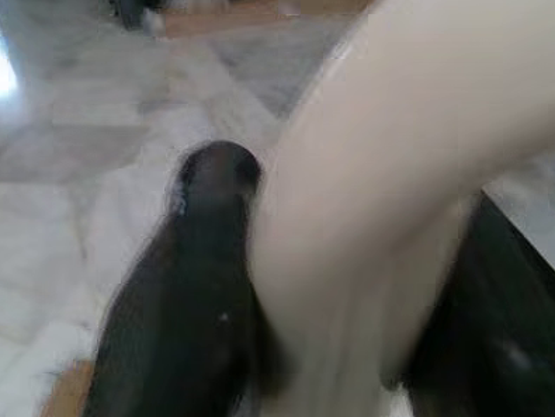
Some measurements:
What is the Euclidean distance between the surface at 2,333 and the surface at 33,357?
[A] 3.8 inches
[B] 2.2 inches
[A] 3.8 inches
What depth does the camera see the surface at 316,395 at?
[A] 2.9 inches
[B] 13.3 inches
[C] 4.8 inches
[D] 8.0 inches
[A] 2.9 inches
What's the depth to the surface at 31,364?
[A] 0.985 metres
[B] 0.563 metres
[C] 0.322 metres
[A] 0.985 metres
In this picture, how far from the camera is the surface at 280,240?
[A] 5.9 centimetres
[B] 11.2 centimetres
[A] 5.9 centimetres
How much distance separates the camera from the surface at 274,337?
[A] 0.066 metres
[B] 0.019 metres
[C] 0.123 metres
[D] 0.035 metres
[A] 0.066 metres
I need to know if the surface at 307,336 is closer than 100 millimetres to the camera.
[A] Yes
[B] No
[A] Yes
